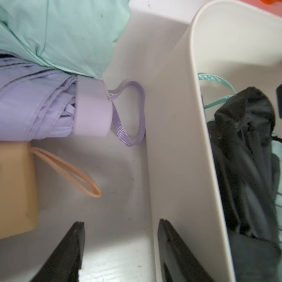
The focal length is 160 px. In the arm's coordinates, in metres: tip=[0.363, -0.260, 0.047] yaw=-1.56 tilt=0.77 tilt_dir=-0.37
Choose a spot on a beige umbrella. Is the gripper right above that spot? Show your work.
Beige umbrella: pixel (3, 190)
Going straight down, the gripper lands at: (107, 214)
Offset right in the image ~ -0.065 m
Offset up in the image ~ 0.021 m
Image right, in the arm's axes = (cos(yaw), sin(yaw)) = (cos(-1.56), sin(-1.56)) = (0.011, -1.000)
Image up, in the arm's axes = (-sin(yaw), cos(yaw)) = (1.000, 0.011)
Move = offset right * image right + offset up * image up = -0.065 * (0.011, -1.000) + 0.021 * (1.000, 0.011) = (0.020, 0.065) m
Target = tip + move = (0.363, -0.260) + (0.020, 0.065) = (0.383, -0.195) m
Length of the move = sqrt(0.020**2 + 0.065**2) = 0.068 m
Lined up (within 0.02 m)? 0.068 >= 0.02, so no
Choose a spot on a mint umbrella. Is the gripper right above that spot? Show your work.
Mint umbrella: pixel (45, 31)
Going straight down, the gripper lands at: (107, 214)
Offset right in the image ~ -0.050 m
Offset up in the image ~ 0.100 m
Image right, in the arm's axes = (cos(yaw), sin(yaw)) = (cos(-1.56), sin(-1.56)) = (0.011, -1.000)
Image up, in the arm's axes = (-sin(yaw), cos(yaw)) = (1.000, 0.011)
Move = offset right * image right + offset up * image up = -0.050 * (0.011, -1.000) + 0.100 * (1.000, 0.011) = (0.099, 0.051) m
Target = tip + move = (0.363, -0.260) + (0.099, 0.051) = (0.462, -0.209) m
Length of the move = sqrt(0.099**2 + 0.051**2) = 0.111 m
Lined up (within 0.02 m)? 0.111 >= 0.02, so no
